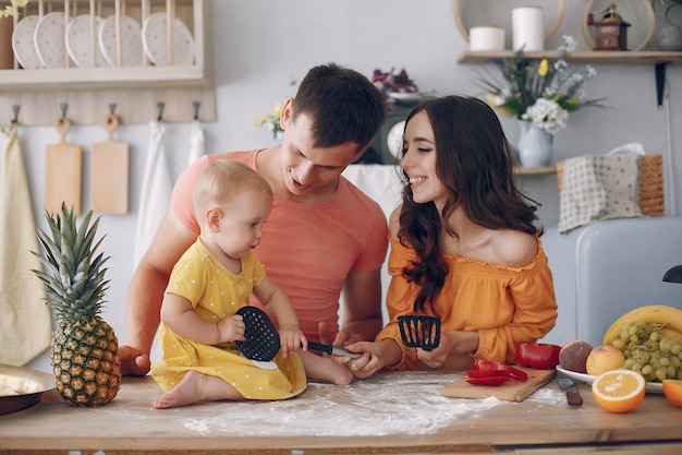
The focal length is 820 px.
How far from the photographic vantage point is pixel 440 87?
12.1 feet

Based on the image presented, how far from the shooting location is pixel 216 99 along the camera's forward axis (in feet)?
12.1

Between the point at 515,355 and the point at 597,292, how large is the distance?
134 cm

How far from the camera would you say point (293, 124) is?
1813 millimetres

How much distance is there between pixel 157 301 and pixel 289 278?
1.05 ft

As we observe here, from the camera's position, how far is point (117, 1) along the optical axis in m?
3.35

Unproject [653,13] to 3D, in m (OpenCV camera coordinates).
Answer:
(1.39, -0.95, 3.67)

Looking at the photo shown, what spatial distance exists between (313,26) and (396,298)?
203 cm

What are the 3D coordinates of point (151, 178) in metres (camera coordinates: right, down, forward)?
(-0.83, -0.22, 3.62)

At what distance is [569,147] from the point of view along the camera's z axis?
3.73 metres

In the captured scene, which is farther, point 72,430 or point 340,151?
point 340,151

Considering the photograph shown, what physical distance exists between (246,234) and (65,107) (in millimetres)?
2488

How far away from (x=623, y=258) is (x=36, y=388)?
7.12ft

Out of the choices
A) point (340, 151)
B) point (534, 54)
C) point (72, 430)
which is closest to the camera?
point (72, 430)

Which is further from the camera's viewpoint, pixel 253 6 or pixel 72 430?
pixel 253 6

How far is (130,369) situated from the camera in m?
1.66

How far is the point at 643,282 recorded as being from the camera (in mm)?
2959

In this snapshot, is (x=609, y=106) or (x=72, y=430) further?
(x=609, y=106)

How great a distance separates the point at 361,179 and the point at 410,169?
136 cm

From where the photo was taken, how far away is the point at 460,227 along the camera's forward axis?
6.56ft

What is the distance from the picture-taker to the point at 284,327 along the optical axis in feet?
5.11

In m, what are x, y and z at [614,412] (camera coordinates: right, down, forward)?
(0.43, 0.29, 1.29)

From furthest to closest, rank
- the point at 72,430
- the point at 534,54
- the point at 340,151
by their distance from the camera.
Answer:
the point at 534,54
the point at 340,151
the point at 72,430
